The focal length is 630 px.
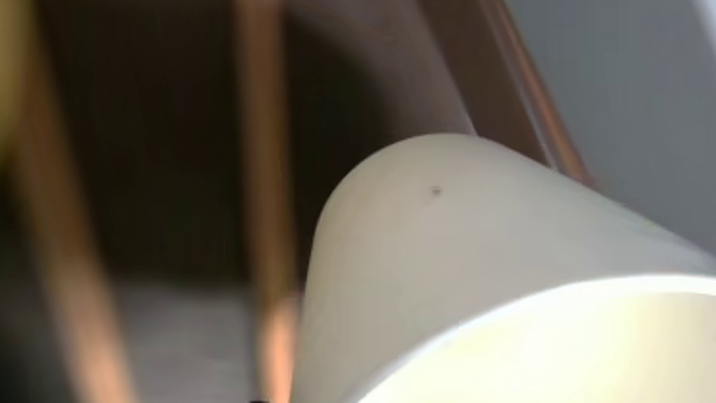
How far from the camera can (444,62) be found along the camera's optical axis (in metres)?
0.207

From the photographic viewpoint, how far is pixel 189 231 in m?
0.166

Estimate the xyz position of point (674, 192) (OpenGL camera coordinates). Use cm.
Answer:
(10.1, 0.3, -21.4)

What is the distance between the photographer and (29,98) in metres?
0.146

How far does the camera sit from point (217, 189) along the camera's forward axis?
0.557 feet

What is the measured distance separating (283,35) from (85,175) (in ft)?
0.225

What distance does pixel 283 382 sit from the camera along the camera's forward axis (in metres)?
0.179

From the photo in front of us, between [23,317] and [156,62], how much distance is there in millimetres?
74

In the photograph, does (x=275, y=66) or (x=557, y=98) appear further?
(x=557, y=98)

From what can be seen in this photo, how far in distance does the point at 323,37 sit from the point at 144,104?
0.057 meters

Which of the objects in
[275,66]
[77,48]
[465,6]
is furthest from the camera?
[465,6]

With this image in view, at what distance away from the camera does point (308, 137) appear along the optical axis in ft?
0.601

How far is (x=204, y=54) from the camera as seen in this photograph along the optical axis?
0.168 meters

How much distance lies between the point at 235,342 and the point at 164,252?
1.28 inches

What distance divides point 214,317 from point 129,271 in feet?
0.087

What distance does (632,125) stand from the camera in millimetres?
211

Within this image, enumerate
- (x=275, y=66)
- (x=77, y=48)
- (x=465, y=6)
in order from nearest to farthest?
(x=77, y=48) → (x=275, y=66) → (x=465, y=6)

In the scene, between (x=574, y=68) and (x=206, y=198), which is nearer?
(x=206, y=198)

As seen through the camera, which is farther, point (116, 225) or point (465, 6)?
point (465, 6)

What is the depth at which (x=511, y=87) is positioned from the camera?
220 millimetres

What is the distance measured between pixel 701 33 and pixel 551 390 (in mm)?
117

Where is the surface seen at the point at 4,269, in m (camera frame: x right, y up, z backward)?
(-0.086, -0.017, -0.143)

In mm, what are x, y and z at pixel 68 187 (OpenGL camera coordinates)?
(-73, 4, -150)
